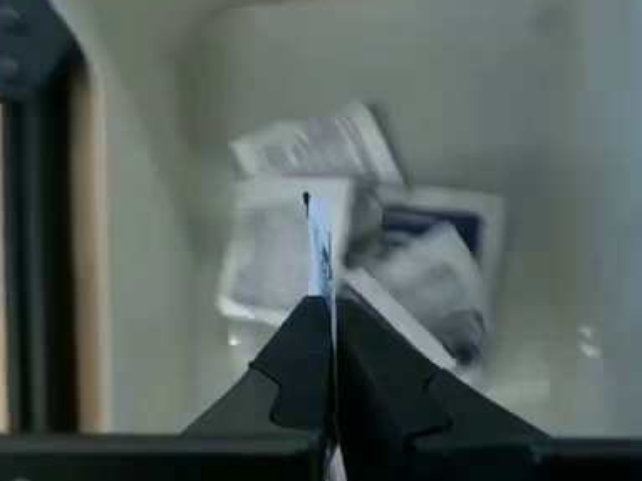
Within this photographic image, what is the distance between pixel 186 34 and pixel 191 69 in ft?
0.042

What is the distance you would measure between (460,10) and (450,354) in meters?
0.113

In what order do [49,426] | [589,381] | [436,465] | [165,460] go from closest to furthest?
[165,460], [436,465], [589,381], [49,426]

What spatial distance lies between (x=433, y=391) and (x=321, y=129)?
137mm

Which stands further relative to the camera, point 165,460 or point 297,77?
point 297,77

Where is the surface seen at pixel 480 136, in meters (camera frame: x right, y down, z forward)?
(0.052, -0.034, 0.182)

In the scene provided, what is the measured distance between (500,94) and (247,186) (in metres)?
0.092

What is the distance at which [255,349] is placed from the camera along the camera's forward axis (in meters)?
0.201

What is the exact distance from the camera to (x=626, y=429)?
6.76 inches

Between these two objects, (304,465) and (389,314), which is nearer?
(304,465)

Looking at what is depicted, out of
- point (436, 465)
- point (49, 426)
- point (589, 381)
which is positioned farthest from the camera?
point (49, 426)

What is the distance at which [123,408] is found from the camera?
164mm

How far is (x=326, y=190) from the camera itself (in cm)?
18.8

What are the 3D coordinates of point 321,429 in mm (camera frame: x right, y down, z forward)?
(0, 21, 60)

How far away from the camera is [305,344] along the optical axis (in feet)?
0.272

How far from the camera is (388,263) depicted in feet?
0.603

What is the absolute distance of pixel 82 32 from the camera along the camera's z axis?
142mm

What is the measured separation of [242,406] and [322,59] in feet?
0.508

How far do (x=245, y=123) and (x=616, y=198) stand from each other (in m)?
0.126

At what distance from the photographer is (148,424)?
0.179 m

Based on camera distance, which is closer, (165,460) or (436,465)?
(165,460)

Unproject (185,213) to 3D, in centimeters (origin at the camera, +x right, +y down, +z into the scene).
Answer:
(-5.1, -1.0, 19.9)

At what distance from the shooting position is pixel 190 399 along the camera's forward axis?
204mm
